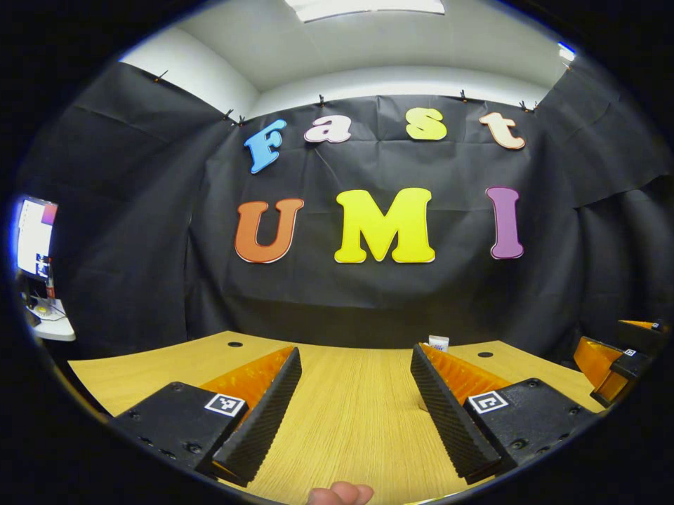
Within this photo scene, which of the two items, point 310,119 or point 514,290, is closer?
point 514,290

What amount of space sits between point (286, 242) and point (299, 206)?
0.450 ft

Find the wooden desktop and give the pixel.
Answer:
[360, 414]

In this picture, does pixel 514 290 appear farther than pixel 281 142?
No

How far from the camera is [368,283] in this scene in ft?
2.083

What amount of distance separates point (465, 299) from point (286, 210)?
2.120ft

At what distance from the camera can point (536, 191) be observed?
0.495 metres

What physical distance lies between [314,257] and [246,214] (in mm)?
309

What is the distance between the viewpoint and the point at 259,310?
693mm

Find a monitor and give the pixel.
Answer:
(35, 237)

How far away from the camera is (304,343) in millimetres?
657

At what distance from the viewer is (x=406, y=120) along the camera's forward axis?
645 millimetres

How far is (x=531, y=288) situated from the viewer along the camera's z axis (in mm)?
503

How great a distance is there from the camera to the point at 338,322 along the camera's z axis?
0.640 m

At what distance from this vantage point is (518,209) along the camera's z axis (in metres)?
0.535

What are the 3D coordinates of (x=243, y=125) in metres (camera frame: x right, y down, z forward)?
(-0.450, -0.664, 0.821)

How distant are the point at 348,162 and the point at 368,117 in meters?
0.245

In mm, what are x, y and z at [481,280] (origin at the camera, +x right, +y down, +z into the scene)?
(432, 96, 570)
